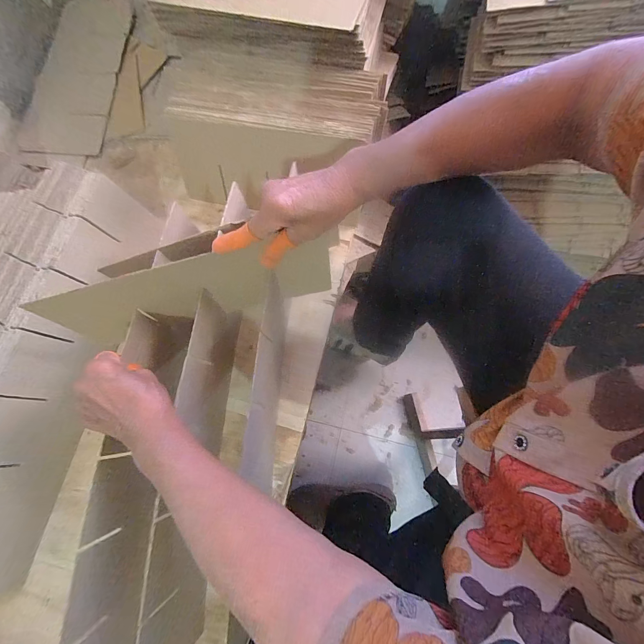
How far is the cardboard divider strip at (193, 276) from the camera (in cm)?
37.9
